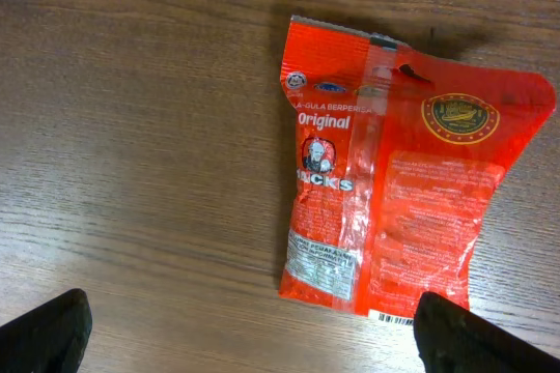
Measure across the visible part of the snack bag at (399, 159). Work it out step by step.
Physical size ≈ 13.3 cm
Edge pixels: (363, 314), (424, 55)
Apparent size = √((424 - 363)² + (314 - 55)²) = 266 px
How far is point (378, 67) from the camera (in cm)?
15.4
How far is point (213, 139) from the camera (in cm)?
19.9
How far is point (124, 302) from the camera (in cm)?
25.2
